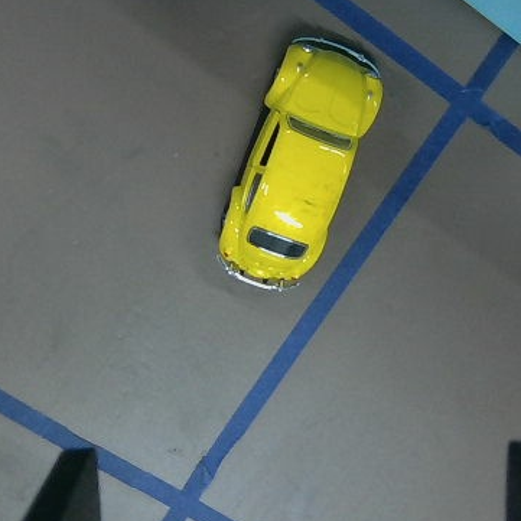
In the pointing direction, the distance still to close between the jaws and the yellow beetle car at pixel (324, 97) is 0.13 m.
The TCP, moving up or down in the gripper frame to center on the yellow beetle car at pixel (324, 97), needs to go 0.10 m up.
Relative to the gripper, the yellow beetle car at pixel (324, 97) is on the right.
